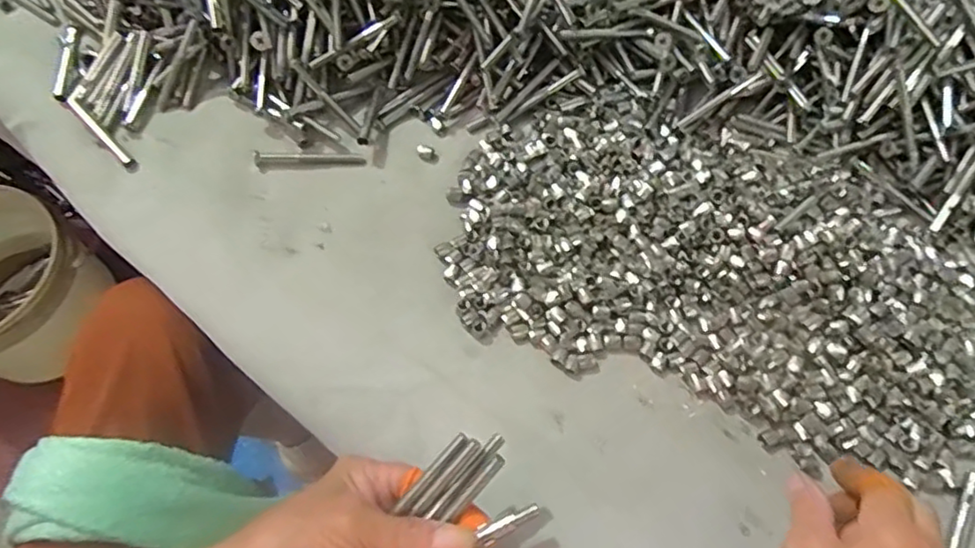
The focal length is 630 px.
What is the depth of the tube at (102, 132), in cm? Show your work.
Edge pixels: (67, 98), (135, 169)
Physical size ≈ 7.7 cm
Size in the image = √((135 - 67)² + (169 - 98)²) = 98 px
Depth = focal length × physical size / size in the image = 630 × 7.7 / 98 = 49.5 cm
